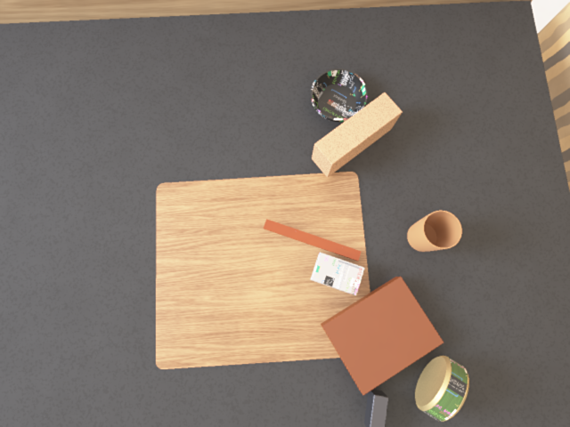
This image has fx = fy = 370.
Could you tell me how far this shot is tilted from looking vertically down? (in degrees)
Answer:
11
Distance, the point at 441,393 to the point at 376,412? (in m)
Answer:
0.098
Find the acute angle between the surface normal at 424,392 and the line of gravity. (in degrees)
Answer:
90
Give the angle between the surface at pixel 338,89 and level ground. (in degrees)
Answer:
1
